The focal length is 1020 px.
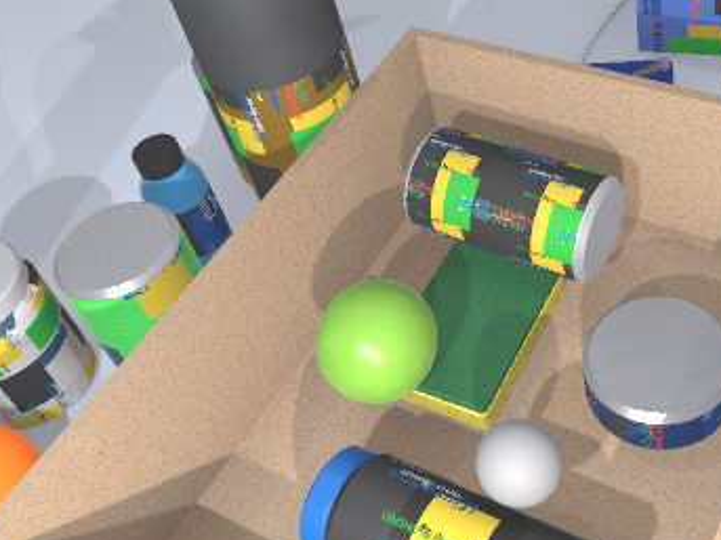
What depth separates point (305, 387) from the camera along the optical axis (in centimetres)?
63.9

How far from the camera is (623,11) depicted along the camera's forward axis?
808 millimetres

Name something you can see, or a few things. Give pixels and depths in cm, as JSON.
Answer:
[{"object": "sponge", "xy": [482, 330], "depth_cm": 60.3}]

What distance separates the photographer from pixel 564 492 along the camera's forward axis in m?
0.55

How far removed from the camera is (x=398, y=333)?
1.778 ft

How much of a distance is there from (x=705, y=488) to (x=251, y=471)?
25.6 centimetres

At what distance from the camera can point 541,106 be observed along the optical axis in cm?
63.0

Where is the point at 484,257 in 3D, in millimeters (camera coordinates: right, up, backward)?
(78, 8, -638)

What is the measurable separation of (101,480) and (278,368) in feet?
0.44

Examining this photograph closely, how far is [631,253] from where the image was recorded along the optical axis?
643 millimetres

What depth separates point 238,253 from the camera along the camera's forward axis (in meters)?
0.57

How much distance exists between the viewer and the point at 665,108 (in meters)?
0.57

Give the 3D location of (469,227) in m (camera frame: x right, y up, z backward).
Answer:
(0.065, 0.025, -0.604)

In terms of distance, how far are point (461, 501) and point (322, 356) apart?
0.364 feet
